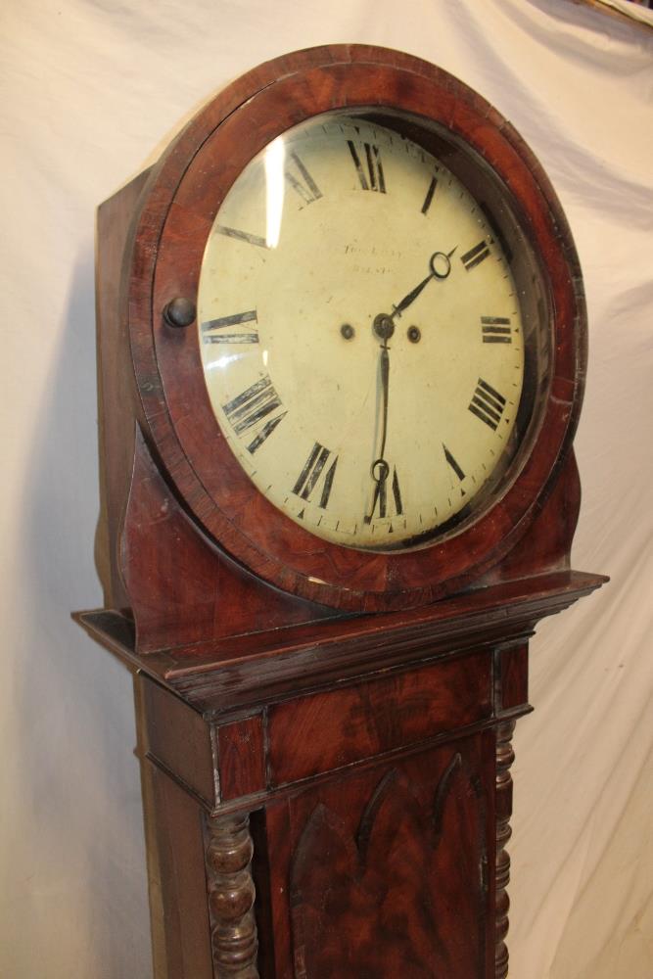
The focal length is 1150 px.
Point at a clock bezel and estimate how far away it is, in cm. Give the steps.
Pixel: (181, 366)
Opposite edges: (306, 53), (357, 609)
Size in the image = sqrt((357 - 306)**2 + (609 - 53)**2) = 558 px
Actual size ~ 40.1 cm
Depth = focal length * actual size / size in the image = 1150 * 40.1 / 558 = 82.6 cm
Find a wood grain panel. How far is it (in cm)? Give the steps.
Pixel: (376, 717)
Opposite edges: (270, 750), (489, 679)
Size in the image = sqrt((489 - 270)**2 + (750 - 679)**2) = 230 px
Actual size ~ 18.5 cm
Depth = focal length * actual size / size in the image = 1150 * 18.5 / 230 = 92.5 cm
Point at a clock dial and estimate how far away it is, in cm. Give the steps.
Pixel: (362, 336)
Opposite edges: (321, 116), (403, 547)
Size in the image = sqrt((403 - 321)**2 + (547 - 116)**2) = 439 px
Actual size ~ 33.6 cm
Depth = focal length * actual size / size in the image = 1150 * 33.6 / 439 = 88.0 cm
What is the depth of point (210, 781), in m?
0.84
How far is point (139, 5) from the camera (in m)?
1.04
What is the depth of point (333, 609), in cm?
86.1
